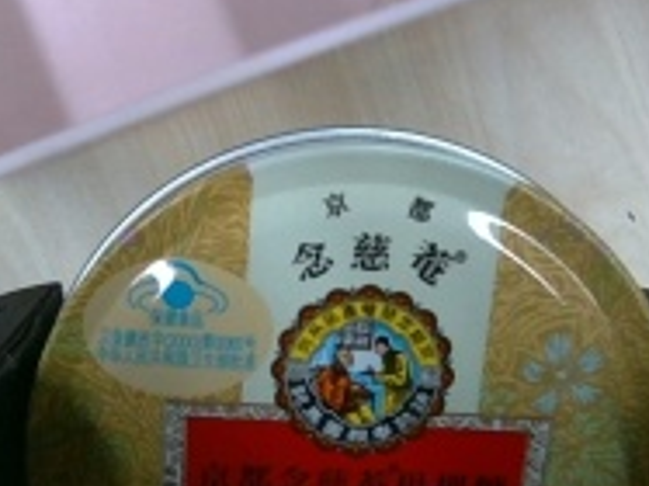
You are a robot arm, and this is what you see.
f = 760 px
pixel of the round gold candy tin: (x=359, y=421)
camera range to the spot at pixel (x=317, y=161) (centimeters): 6.6
